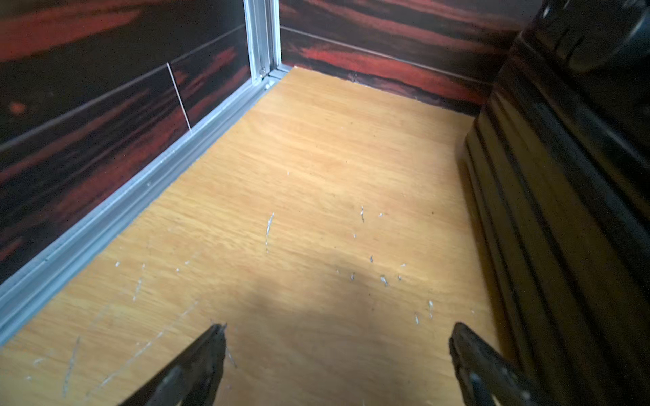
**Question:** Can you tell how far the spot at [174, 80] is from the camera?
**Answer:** The camera is 264 millimetres from the spot at [174, 80].

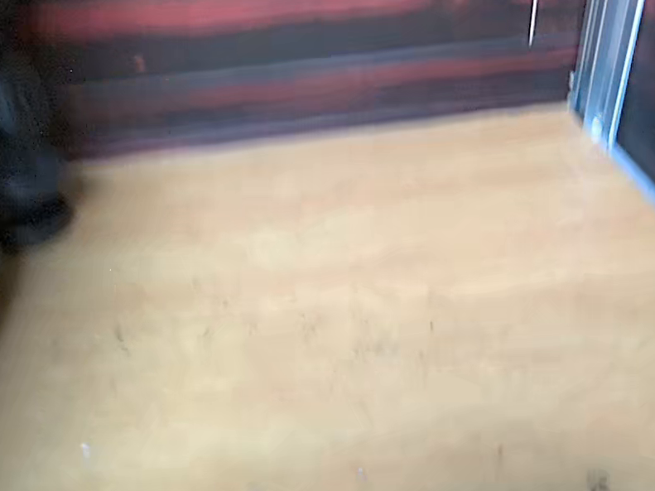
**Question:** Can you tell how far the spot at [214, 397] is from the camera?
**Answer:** The camera is 273 millimetres from the spot at [214, 397].

